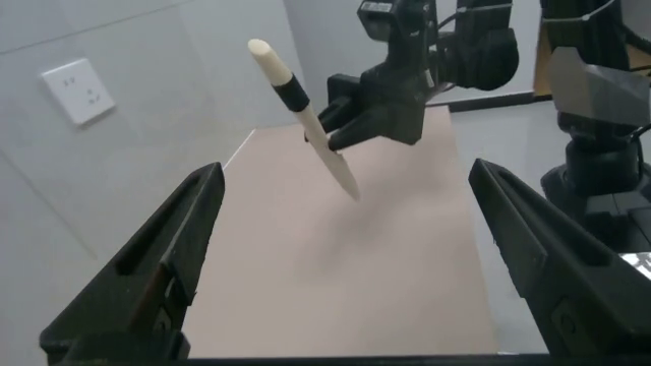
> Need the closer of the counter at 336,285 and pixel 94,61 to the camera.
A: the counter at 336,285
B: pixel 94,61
A: the counter at 336,285
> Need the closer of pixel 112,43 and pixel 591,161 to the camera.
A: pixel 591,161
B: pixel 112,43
A: pixel 591,161
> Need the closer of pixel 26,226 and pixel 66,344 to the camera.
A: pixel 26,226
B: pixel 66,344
B: pixel 66,344
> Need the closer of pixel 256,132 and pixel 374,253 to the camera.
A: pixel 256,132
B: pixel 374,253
B: pixel 374,253
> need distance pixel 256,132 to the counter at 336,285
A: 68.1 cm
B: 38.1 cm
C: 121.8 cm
A: 68.1 cm
